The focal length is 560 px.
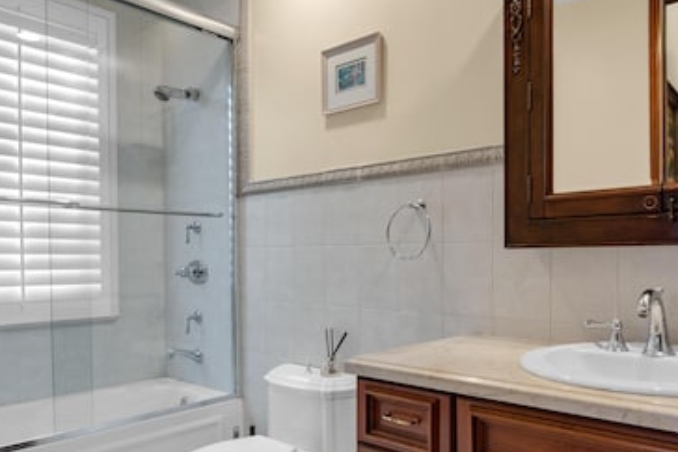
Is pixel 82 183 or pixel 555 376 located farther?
pixel 82 183

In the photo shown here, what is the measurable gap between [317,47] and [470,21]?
0.77 m

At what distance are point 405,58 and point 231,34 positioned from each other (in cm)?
113

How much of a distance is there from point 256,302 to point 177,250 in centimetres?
62

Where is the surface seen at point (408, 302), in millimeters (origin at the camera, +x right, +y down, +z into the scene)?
(260, 280, 1986)

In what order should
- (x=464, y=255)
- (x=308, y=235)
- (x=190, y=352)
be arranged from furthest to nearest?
1. (x=190, y=352)
2. (x=308, y=235)
3. (x=464, y=255)

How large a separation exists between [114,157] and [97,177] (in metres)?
0.14

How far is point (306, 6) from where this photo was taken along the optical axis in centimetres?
249

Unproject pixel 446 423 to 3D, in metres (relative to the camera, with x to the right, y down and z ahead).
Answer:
(0.24, 0.45, 1.21)

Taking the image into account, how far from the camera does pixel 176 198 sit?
10.1 ft

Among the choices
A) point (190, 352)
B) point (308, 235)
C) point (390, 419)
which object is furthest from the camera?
point (190, 352)

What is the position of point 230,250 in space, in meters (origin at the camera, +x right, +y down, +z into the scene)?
(-0.52, 0.13, 2.82)

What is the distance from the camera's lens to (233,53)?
289 cm

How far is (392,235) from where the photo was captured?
2052mm

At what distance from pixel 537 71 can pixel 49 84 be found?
7.75 feet

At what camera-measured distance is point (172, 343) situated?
9.92 feet

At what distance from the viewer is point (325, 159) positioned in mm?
2365

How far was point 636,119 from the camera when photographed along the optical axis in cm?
142

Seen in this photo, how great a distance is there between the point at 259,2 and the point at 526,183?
1.72m

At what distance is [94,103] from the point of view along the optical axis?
9.92 ft

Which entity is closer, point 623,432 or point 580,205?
point 623,432

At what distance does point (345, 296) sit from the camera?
2.22m

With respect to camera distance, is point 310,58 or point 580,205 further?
point 310,58
